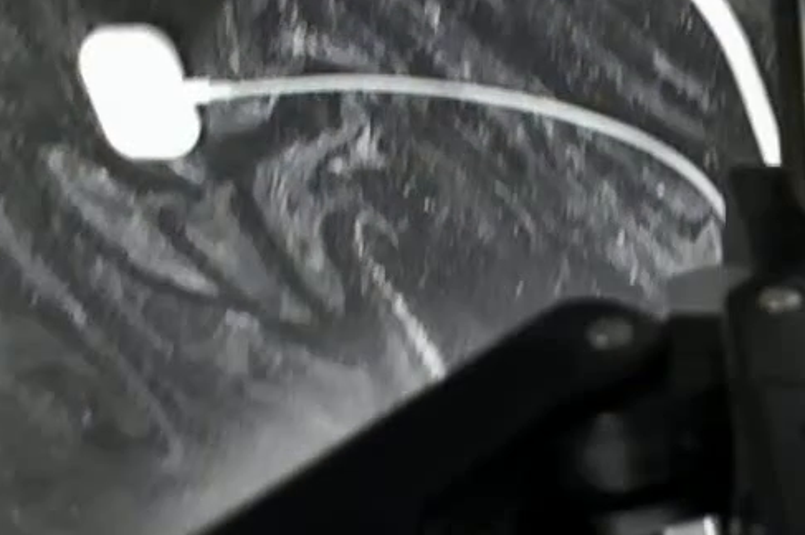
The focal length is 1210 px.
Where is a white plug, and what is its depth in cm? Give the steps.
Location: (147, 108)
Opposite edges: (114, 24), (168, 159)
Apparent size = √((168 - 114)² + (159 - 24)²) = 145 px
True size ≈ 6.7 cm
Depth = focal length × true size / apparent size = 1210 × 6.7 / 145 = 55.9 cm
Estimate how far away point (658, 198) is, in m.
0.498
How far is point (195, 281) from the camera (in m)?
0.591
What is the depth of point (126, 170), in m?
0.563
